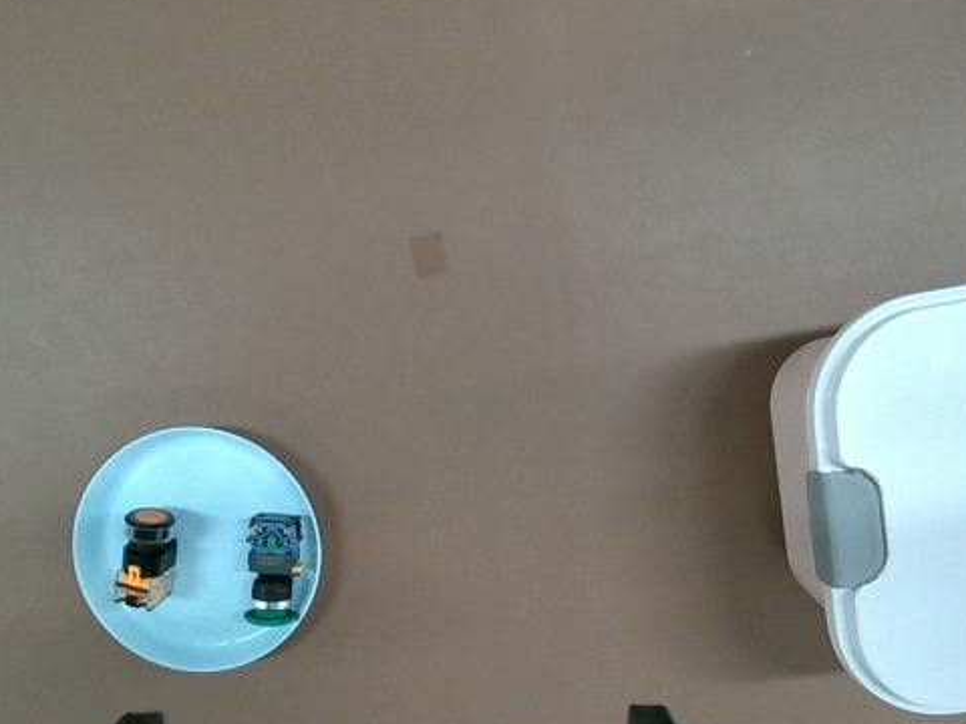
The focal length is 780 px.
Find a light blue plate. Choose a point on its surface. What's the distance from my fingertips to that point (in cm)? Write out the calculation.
Where the fingertips would meet: pixel (402, 723), depth ≈ 16.4 cm
Light blue plate: pixel (210, 475), depth ≈ 57.8 cm
Forward = object depth − fingertip depth = 57.8 − 16.4 = 41.4 cm
Right of the fingertips ≈ -16.9 cm
Down from the fingertips ≈ -2.8 cm
Total distance = √(forward² + right² + down²) = √(41.4² + (-16.9)² + (-2.8)²) = 44.8 cm
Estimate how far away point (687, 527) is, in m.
0.575
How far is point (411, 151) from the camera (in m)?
0.553
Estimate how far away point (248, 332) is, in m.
0.570
